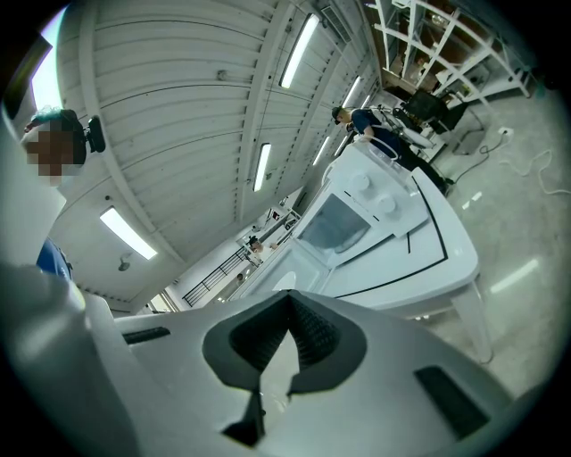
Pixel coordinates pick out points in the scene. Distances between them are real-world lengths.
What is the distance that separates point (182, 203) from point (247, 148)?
1.48 metres

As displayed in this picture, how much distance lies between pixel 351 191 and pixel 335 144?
4712 mm

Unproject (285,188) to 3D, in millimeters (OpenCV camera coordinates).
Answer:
(-77, -1187, 4348)

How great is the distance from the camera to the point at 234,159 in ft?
7.45

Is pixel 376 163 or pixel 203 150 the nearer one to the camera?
pixel 376 163

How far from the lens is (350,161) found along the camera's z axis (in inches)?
10.00

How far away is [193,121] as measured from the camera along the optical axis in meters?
1.21

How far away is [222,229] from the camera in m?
3.45

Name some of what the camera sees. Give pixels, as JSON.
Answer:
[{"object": "microwave", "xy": [357, 214]}]

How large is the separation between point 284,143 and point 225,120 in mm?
1794

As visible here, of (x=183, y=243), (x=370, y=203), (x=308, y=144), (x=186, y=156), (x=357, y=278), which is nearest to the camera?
(x=370, y=203)

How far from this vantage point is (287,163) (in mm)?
3768

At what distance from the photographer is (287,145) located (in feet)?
10.61

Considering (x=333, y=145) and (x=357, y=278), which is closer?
(x=357, y=278)

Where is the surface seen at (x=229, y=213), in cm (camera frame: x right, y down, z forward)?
(-151.3, -28.7, 336.2)

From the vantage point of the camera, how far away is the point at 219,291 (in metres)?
4.67

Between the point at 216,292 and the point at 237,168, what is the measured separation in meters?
4.63

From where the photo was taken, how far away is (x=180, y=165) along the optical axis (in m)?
1.50
